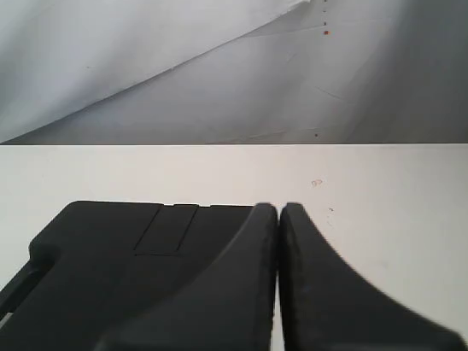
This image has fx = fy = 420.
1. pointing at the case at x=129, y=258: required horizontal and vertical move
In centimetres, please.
Left 12.0 centimetres / down 14.8 centimetres
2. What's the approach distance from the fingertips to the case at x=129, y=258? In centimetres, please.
~20.1 centimetres
